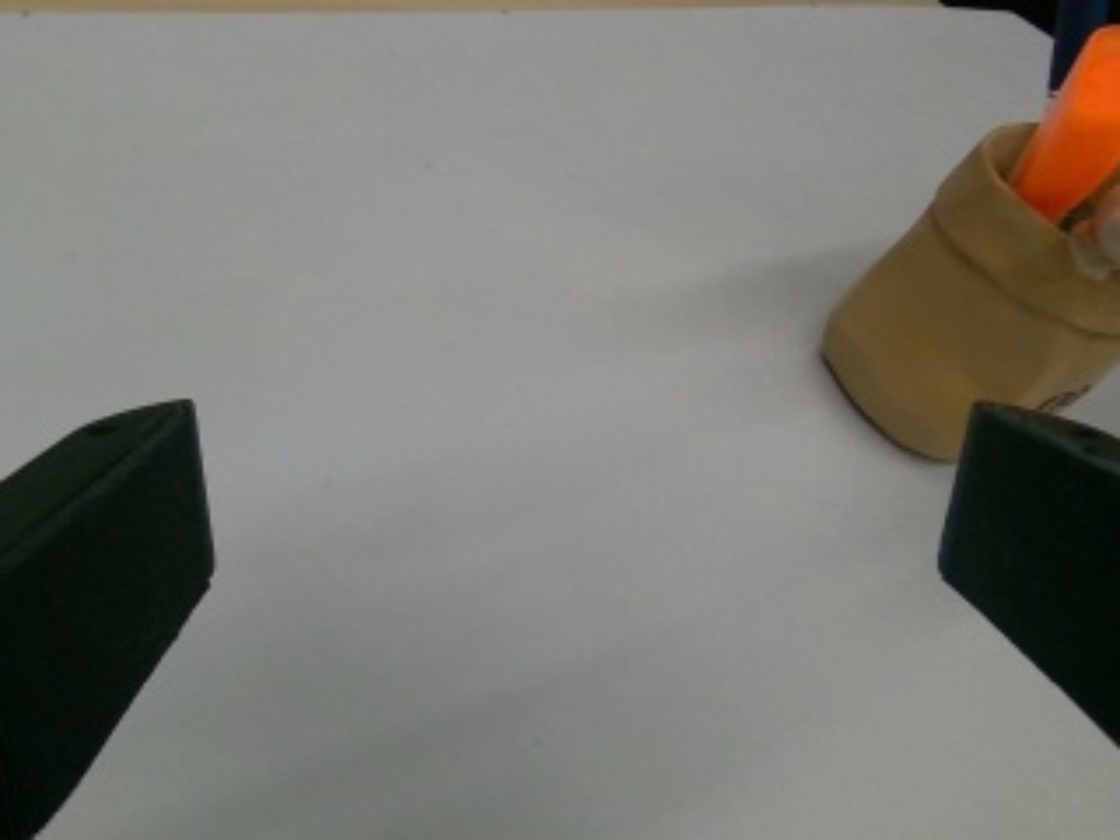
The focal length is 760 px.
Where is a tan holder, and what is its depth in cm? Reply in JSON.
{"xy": [971, 323], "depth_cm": 20.9}
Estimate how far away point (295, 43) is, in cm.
30.4
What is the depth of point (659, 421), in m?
0.226
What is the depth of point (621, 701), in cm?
17.4
